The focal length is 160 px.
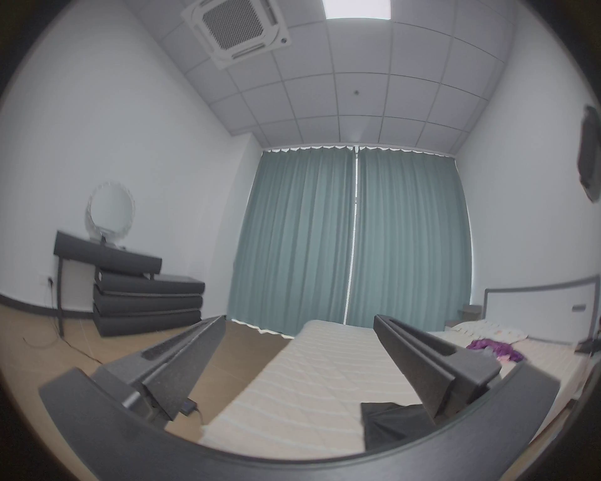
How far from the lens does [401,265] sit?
1.744m

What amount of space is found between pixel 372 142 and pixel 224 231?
2546mm

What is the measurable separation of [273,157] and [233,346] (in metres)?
2.814

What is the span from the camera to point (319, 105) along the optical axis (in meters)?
1.674

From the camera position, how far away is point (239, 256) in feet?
7.644

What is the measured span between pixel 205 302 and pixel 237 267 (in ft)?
2.248

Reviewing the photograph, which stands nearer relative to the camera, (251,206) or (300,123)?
(300,123)

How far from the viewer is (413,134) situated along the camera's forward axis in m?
1.744

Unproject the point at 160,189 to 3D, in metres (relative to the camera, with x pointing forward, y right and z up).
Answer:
(1.450, -1.579, 0.581)

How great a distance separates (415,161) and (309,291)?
245.1 cm

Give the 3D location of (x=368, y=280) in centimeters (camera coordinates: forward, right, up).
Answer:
(181.2, 81.6, -46.7)

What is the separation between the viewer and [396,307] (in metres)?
1.653

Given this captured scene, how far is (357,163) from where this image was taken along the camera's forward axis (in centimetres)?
219.7

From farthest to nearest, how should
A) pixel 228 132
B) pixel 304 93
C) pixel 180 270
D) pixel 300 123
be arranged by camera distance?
pixel 228 132 > pixel 300 123 > pixel 180 270 > pixel 304 93

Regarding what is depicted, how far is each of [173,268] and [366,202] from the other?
8.627 ft

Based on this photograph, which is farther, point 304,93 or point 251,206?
point 251,206

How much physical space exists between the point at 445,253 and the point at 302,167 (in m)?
2.370

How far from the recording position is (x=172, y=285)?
137.7 cm

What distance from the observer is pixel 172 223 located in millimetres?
1670

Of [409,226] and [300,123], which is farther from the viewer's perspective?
[300,123]

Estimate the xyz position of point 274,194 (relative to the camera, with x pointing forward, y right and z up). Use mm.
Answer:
(2436, -390, 704)

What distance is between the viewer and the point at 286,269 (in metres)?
2.117

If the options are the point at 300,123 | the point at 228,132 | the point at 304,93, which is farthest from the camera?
the point at 228,132
